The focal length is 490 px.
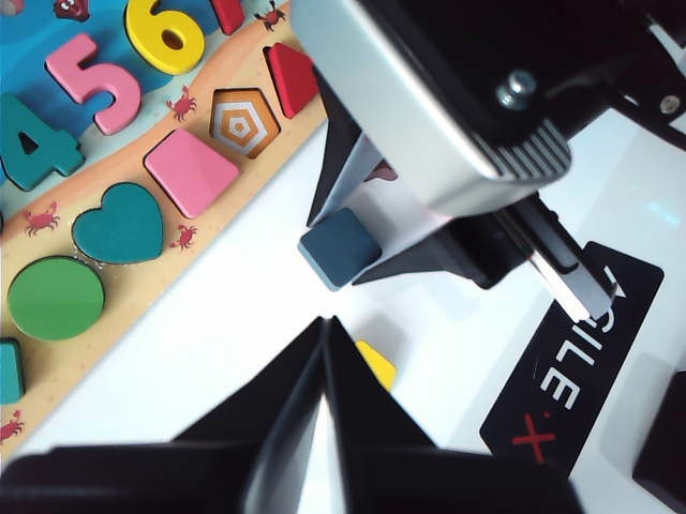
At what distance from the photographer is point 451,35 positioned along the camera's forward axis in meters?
0.094

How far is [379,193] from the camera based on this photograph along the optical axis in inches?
12.10

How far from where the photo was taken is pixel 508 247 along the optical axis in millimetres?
174

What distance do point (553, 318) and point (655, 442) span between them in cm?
11.9

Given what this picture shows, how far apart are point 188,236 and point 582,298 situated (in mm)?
191

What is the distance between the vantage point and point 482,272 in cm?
17.3

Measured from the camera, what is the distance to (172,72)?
256 millimetres

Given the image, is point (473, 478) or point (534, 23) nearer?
point (473, 478)

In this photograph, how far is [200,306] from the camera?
0.259 meters

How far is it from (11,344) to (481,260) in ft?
0.666

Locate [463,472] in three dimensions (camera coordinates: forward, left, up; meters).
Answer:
(0.045, -0.010, -0.020)

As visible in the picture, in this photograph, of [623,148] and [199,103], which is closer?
[199,103]

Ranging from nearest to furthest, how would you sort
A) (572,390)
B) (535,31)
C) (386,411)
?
(386,411), (535,31), (572,390)

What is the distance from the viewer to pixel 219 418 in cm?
7.3

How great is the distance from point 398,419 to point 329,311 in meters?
0.209

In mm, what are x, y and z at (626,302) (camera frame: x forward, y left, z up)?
(387, -217, -35)

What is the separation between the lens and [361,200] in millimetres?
303

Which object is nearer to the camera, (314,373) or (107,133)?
(314,373)

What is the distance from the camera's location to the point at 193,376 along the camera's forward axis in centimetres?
25.3

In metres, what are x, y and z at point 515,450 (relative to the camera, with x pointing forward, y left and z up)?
(0.331, -0.110, -0.130)

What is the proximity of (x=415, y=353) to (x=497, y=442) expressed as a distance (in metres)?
0.093

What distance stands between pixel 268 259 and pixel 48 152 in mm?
116

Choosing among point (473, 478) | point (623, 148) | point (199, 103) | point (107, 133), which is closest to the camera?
point (473, 478)
